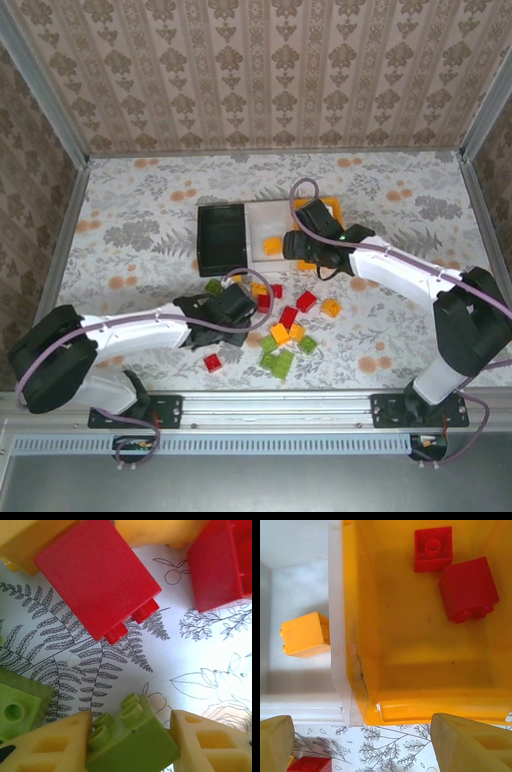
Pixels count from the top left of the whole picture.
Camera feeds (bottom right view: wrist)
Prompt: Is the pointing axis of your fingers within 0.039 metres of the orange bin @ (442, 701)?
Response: no

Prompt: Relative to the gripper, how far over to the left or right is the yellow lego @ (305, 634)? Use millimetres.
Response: left 50

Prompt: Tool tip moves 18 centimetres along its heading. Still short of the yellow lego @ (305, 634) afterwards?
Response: no

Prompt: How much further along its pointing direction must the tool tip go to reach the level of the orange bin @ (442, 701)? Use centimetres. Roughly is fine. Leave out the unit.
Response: 4

